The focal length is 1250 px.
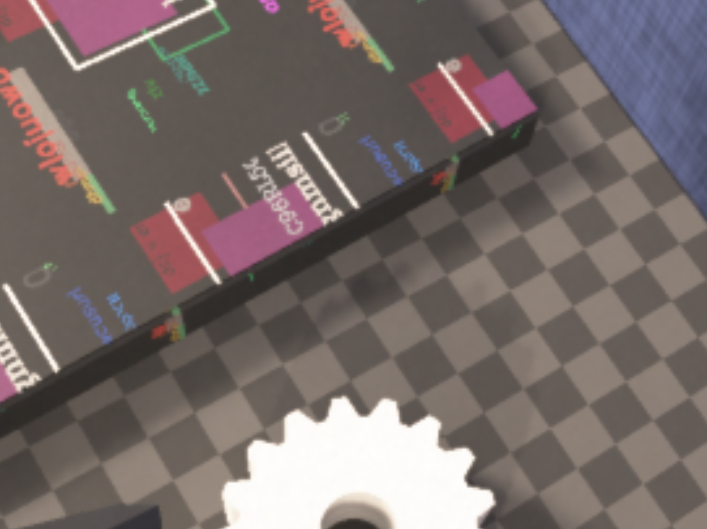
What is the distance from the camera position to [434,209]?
229 mm

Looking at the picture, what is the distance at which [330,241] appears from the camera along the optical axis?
0.714 feet

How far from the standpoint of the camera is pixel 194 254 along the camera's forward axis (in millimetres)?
210

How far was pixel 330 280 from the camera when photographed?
0.22 m

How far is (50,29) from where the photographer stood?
0.740ft

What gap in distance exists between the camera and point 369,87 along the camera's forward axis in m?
0.22

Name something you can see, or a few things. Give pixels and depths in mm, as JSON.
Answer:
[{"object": "gear", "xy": [353, 486], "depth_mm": 188}, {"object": "book", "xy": [22, 142], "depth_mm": 217}]
